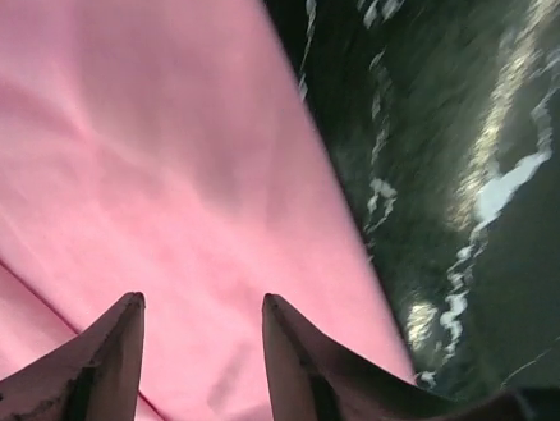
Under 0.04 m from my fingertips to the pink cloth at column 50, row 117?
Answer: no
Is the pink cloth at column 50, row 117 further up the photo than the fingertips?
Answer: yes
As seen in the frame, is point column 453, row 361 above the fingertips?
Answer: no
